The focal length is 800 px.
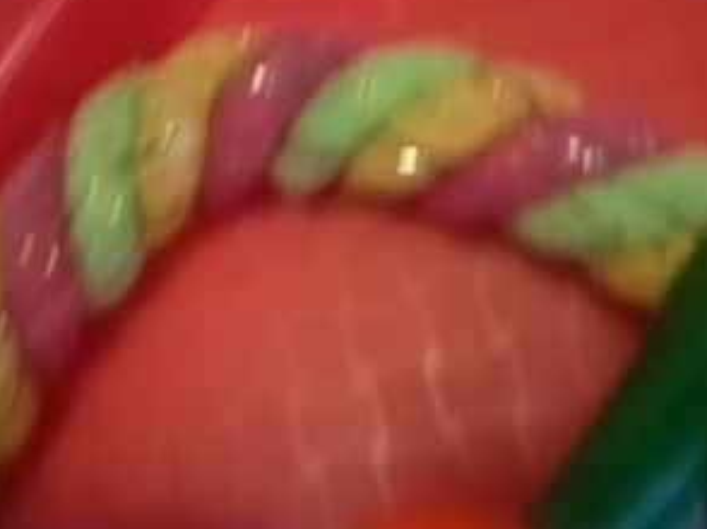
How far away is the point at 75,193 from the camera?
8.5cm

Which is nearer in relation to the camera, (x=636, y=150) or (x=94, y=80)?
(x=636, y=150)

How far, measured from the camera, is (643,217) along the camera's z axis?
7.5 cm

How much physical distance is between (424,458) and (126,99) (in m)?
0.05

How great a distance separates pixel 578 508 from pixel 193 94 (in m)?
0.06

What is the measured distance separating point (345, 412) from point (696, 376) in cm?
4.1

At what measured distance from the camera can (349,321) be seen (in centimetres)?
9.0

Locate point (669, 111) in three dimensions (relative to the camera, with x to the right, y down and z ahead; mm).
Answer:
(37, -18, 92)

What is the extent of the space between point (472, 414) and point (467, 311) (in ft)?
0.04

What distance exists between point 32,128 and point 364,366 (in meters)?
0.05

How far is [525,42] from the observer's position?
0.10 m

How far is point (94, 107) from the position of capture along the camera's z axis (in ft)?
0.29

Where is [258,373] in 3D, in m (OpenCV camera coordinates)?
(-0.011, 0.012, 0.090)

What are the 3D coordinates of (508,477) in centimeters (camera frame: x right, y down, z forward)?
(1.7, 2.3, 8.3)

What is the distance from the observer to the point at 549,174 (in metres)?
0.08

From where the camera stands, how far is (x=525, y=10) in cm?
9.8

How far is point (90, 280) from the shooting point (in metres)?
0.09

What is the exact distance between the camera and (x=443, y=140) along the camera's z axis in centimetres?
8.0

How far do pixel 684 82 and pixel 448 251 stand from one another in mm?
35
